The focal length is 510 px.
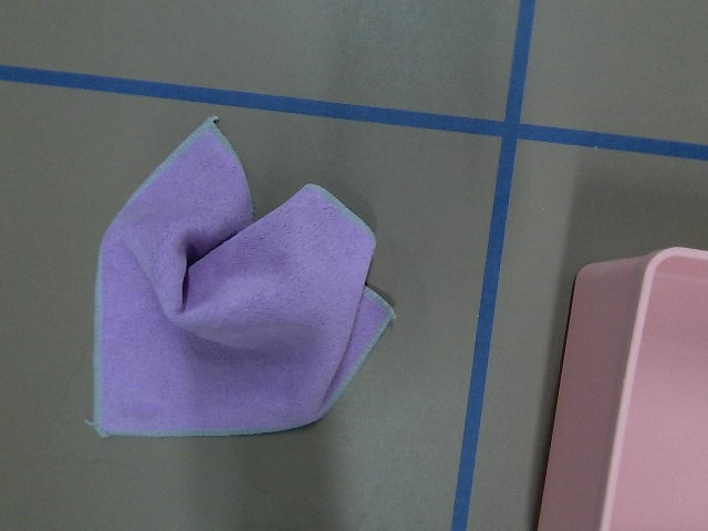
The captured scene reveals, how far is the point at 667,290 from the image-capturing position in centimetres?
33.3

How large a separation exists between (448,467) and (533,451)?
0.058m

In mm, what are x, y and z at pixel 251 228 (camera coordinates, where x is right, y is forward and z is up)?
(-62, 308, 21)

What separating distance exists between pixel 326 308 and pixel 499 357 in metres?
0.126

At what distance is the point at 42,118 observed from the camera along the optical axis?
1.129ft

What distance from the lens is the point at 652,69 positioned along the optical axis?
0.333m

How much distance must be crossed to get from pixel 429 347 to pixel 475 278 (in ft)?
0.182

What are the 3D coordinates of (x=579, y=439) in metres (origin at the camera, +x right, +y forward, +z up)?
(0.126, 0.288, -0.099)

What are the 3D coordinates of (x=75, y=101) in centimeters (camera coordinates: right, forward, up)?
(-18.8, 34.3, 10.9)

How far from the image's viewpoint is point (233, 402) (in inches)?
13.40

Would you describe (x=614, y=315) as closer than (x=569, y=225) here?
Yes

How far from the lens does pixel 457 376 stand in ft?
1.119

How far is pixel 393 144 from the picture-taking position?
33.9cm

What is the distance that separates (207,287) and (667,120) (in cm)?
31.1

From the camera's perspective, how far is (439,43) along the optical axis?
0.336 meters

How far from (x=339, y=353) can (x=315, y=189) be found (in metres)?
0.102

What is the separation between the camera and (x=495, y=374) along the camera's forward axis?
0.340m

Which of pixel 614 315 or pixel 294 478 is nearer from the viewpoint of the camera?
pixel 614 315

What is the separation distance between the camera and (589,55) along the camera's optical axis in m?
0.334

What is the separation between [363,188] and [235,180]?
84 mm
